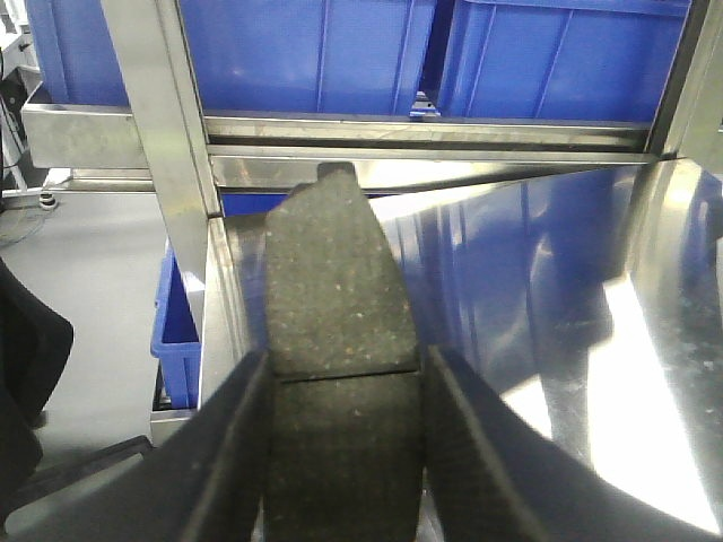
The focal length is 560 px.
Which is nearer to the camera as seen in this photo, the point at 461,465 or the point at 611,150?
the point at 461,465

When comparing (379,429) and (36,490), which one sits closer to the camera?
(379,429)

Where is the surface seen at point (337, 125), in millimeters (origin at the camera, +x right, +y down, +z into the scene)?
(-16, -144, 672)

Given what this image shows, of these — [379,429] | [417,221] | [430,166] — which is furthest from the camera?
[430,166]

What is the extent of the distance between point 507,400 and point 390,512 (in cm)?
34.1

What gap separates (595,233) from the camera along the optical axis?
60.1 cm

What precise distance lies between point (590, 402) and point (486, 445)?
0.389 m

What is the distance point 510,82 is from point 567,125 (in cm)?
9.3

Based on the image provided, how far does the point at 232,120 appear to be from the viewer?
0.644 m

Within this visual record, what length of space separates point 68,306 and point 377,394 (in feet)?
6.028

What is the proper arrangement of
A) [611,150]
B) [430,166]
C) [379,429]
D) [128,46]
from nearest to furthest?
[379,429], [128,46], [430,166], [611,150]

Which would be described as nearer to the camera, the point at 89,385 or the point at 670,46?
the point at 670,46

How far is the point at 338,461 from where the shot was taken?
0.111 metres

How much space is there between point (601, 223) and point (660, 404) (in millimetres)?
246

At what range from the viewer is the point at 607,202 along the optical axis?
2.133 ft

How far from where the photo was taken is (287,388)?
113mm

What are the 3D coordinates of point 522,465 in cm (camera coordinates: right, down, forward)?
(2.3, 2.9, 7.5)

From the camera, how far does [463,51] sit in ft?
2.291

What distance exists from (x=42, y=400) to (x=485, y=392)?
916 mm

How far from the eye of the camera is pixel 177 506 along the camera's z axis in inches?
2.57

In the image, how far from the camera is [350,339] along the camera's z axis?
0.115 m

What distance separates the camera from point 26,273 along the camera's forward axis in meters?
1.853

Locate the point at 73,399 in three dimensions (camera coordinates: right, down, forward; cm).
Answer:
(-71.0, 39.5, 144.9)
